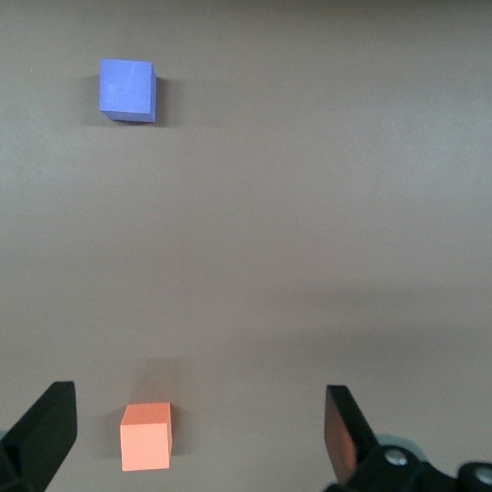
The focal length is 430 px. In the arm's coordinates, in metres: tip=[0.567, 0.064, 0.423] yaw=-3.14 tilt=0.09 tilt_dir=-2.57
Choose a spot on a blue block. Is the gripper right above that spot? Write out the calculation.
Blue block: pixel (127, 81)
Spot straight below the gripper: (199, 260)
Offset right in the picture ~ -0.080 m
Offset up in the picture ~ 0.220 m
Picture right, in the arm's axes = (cos(yaw), sin(yaw)) = (cos(-3.14), sin(-3.14)) = (-1.000, -0.002)
Picture up, in the arm's axes = (-sin(yaw), cos(yaw)) = (0.002, -1.000)
Move = offset right * picture right + offset up * picture up = -0.080 * (-1.000, -0.002) + 0.220 * (0.002, -1.000) = (0.080, -0.220) m
Target = tip + move = (0.567, 0.064) + (0.080, -0.220) = (0.647, -0.156) m
Length of the move = sqrt(0.080**2 + (-0.220)**2) = 0.234 m
Lined up (within 0.02 m)? 0.234 >= 0.02, so no
